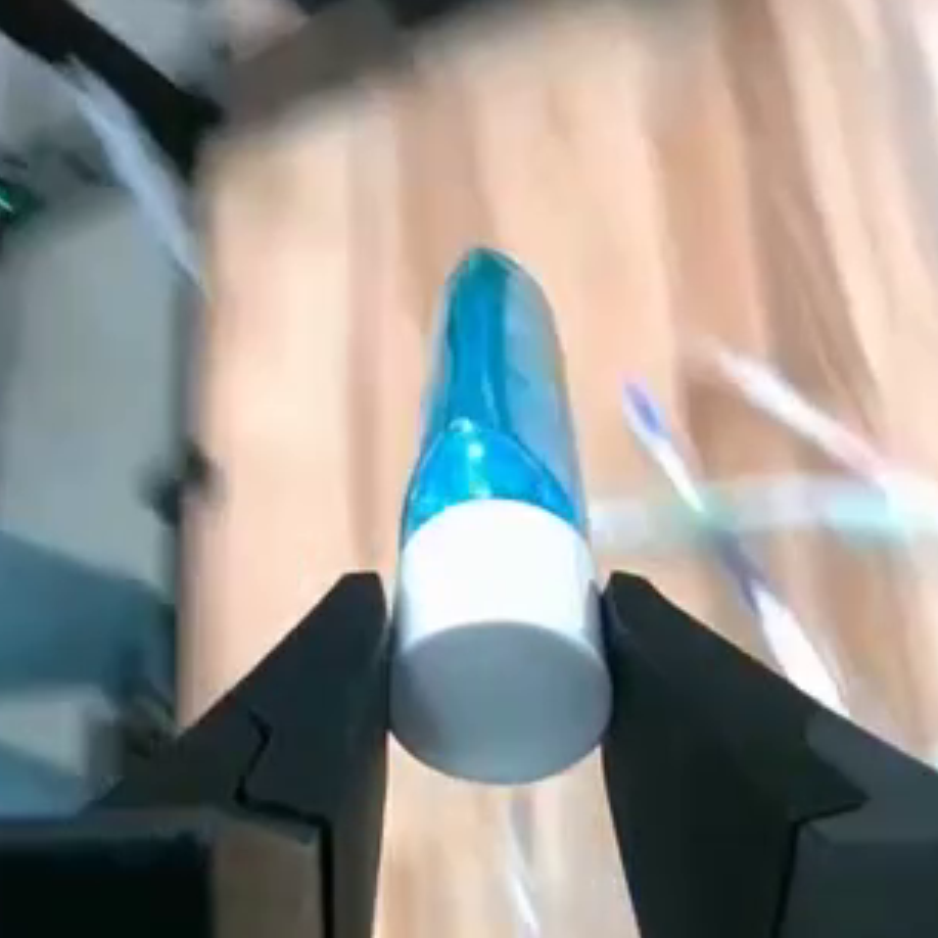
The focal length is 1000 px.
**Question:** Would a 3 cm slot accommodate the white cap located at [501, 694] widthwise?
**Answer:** yes

